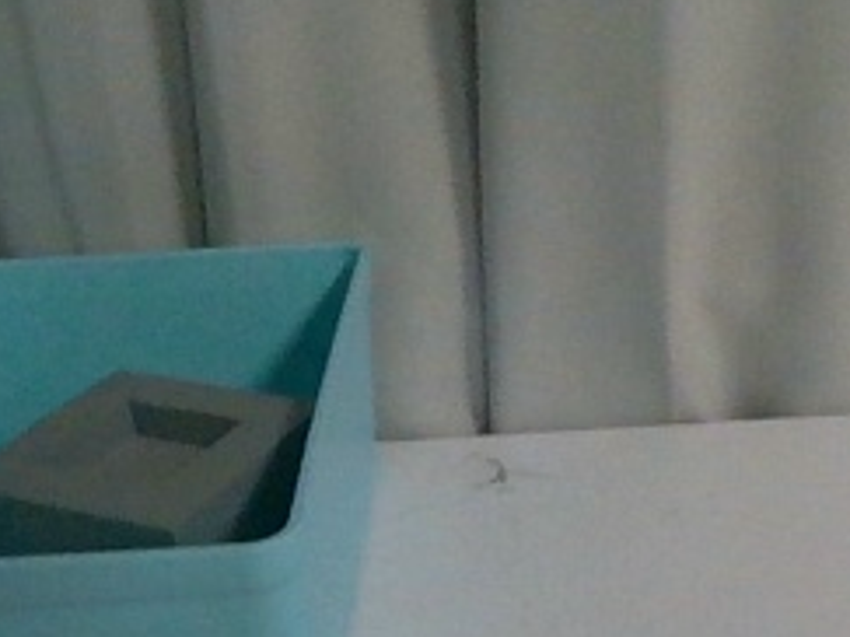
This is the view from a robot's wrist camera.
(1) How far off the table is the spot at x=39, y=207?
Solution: Approx. 12.3 centimeters
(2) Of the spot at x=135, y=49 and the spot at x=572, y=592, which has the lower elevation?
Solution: The spot at x=572, y=592
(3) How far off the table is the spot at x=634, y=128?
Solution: Approx. 14.8 centimeters
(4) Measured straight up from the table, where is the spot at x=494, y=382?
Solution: Approx. 2.6 centimeters
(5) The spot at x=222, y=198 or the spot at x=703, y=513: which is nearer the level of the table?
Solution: The spot at x=703, y=513
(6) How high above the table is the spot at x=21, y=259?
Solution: Approx. 10.5 centimeters
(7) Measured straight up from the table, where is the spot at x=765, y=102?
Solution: Approx. 15.1 centimeters
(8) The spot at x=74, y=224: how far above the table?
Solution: Approx. 11.6 centimeters
